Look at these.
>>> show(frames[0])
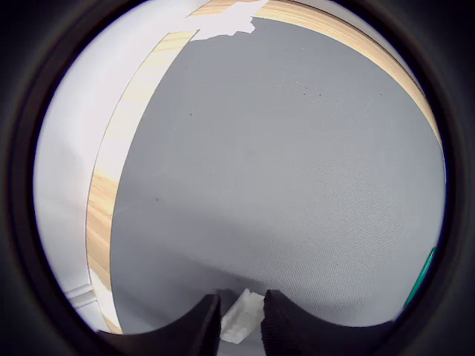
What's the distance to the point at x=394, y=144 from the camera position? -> 8.9 cm
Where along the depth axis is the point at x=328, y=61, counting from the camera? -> 9.8 cm
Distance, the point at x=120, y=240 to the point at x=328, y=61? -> 17.4 cm
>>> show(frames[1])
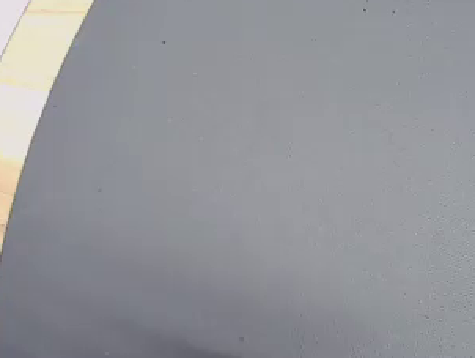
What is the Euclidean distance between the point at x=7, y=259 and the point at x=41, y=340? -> 2.8 cm
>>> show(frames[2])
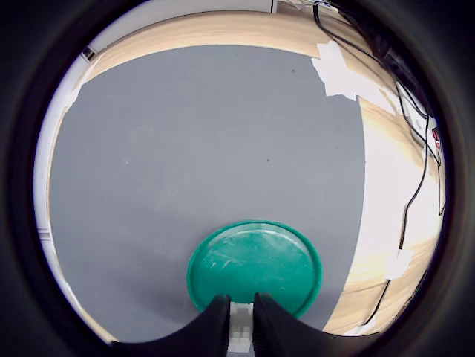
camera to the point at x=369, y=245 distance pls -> 11.6 cm
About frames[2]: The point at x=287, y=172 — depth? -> 12.6 cm
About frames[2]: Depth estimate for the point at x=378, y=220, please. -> 11.8 cm
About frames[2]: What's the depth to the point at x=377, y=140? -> 12.5 cm
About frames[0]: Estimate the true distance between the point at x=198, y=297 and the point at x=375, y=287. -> 11.1 cm
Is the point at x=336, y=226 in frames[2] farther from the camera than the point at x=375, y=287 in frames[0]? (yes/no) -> Yes
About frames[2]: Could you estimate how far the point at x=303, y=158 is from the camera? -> 12.7 cm
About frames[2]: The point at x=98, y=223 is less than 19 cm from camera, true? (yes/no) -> Yes
